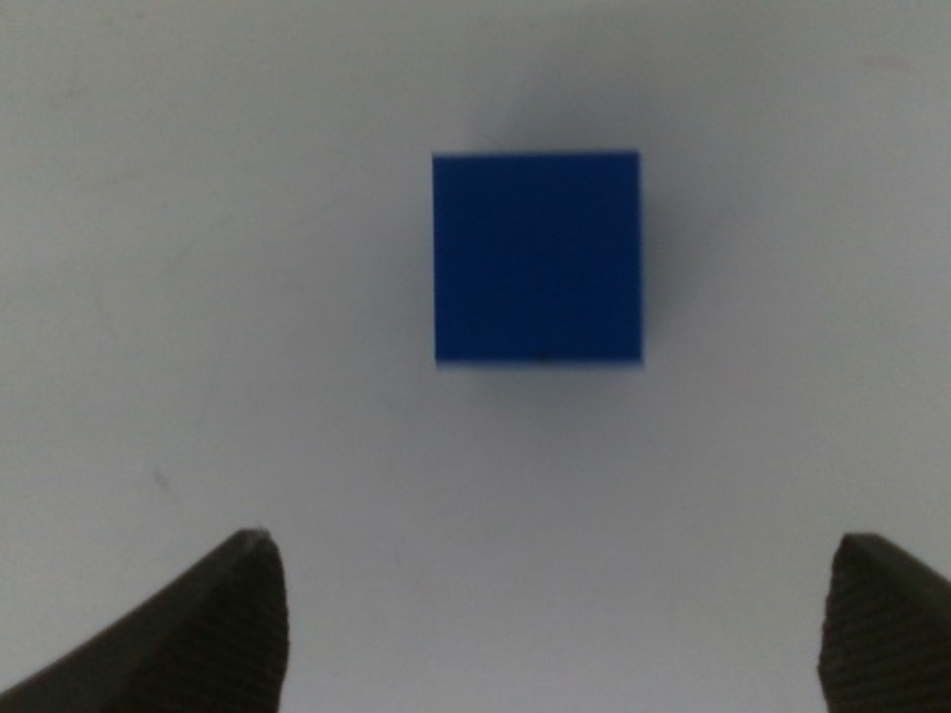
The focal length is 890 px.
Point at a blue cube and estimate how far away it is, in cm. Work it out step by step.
Position in the image: (535, 210)
Endpoints: (537, 155), (537, 361)
Size in the image = 361 - 155 = 206 px
Real size ≈ 5.0 cm
Depth = focal length * real size / size in the image = 890 * 5.0 / 206 = 21.6 cm
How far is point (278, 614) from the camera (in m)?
0.118
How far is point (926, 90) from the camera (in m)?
0.257
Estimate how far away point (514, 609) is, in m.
0.267
